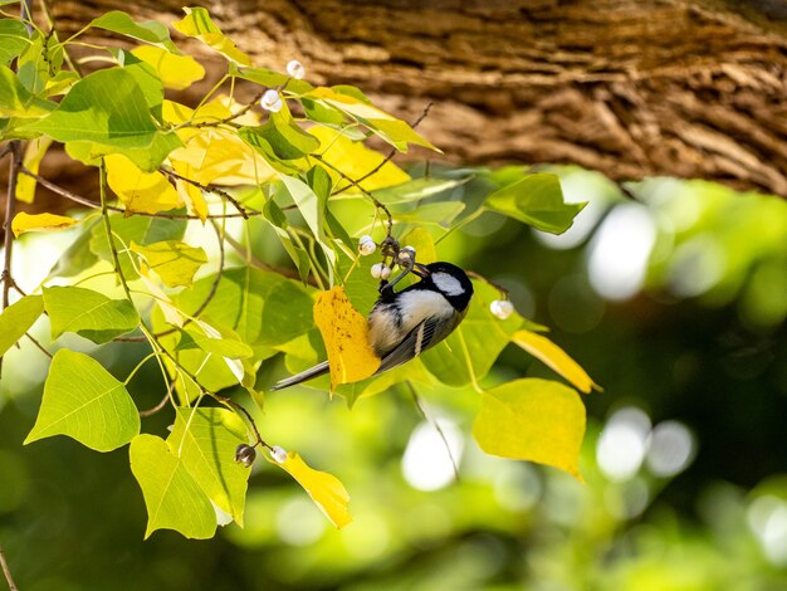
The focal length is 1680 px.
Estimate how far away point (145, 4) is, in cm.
148.8
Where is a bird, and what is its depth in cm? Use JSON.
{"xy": [410, 317], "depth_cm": 102.5}
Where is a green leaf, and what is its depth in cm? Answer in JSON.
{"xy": [102, 112], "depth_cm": 93.3}
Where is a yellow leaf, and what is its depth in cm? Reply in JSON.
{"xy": [532, 424], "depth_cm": 117.9}
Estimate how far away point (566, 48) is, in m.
1.543
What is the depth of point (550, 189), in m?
1.146
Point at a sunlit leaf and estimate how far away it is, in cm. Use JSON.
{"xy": [84, 404], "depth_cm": 101.4}
